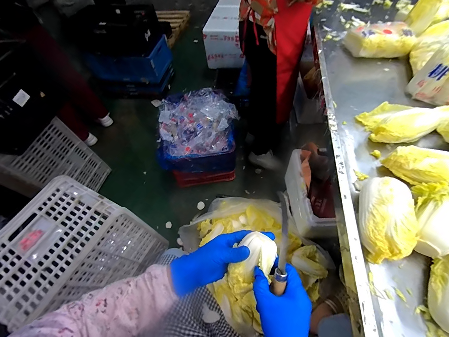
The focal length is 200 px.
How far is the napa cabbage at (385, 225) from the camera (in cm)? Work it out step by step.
Edges: (379, 177), (379, 264)
Physical size ≈ 15.7 cm
Size in pixels = 264 − 177 = 87 px
Distance from the camera = focal length × physical size ÷ size in pixels = 200 × 15.7 ÷ 87 = 36.1 cm
